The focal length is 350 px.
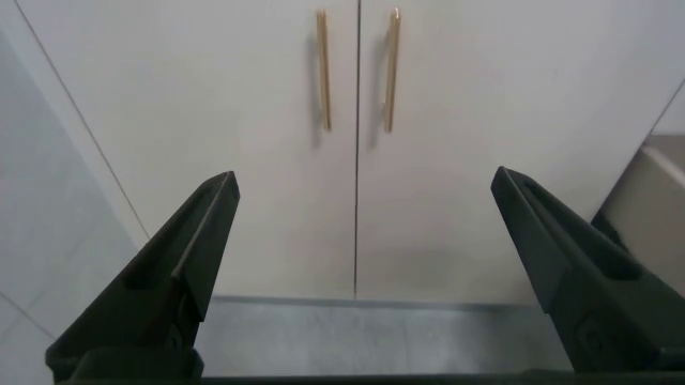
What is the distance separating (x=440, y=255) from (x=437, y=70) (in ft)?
1.21

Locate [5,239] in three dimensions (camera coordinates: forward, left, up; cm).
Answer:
(44.3, 43.3, -5.4)

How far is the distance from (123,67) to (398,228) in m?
0.48

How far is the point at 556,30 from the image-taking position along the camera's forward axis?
0.40m

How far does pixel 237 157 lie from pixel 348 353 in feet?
1.73

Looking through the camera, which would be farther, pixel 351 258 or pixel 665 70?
pixel 351 258

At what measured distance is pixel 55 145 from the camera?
19.94 inches

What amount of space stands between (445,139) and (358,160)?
13.2cm

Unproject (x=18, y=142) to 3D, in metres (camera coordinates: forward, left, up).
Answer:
(0.454, 0.427, 0.073)

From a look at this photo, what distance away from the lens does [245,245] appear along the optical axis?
2.211 feet

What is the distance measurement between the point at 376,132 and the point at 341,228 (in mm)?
209

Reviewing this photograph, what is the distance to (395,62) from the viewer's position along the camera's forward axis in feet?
1.35

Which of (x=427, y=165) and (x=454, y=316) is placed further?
(x=454, y=316)

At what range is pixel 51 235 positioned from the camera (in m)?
0.51

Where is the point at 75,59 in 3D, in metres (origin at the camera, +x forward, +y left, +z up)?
(0.443, 0.344, 0.179)

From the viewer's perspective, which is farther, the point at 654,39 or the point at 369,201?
the point at 369,201

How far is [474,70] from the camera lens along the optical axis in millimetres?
432

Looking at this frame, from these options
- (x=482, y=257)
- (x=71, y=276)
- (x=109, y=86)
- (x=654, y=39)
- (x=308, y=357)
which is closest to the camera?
(x=654, y=39)

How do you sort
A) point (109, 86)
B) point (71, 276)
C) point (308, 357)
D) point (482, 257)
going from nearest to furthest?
point (109, 86)
point (71, 276)
point (482, 257)
point (308, 357)

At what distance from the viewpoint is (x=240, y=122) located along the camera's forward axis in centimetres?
49.4

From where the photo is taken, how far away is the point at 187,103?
18.78 inches

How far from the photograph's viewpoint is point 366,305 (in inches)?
34.44

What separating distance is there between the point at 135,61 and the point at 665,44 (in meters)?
0.65
